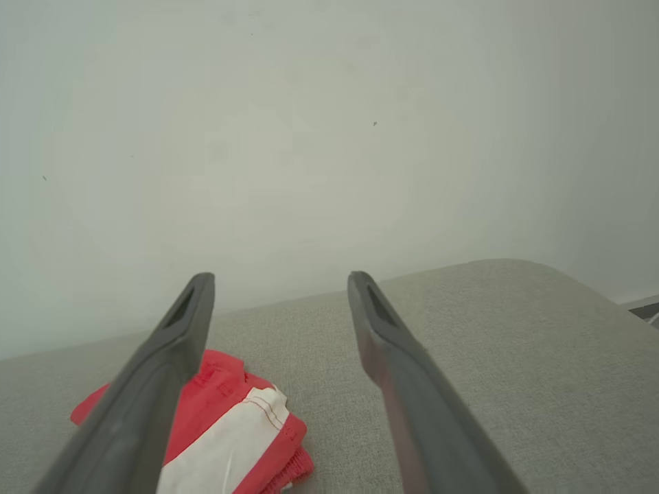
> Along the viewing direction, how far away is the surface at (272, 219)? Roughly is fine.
0.58 m
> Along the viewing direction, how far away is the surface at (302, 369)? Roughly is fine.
0.33 m
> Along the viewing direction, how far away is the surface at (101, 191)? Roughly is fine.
0.52 m
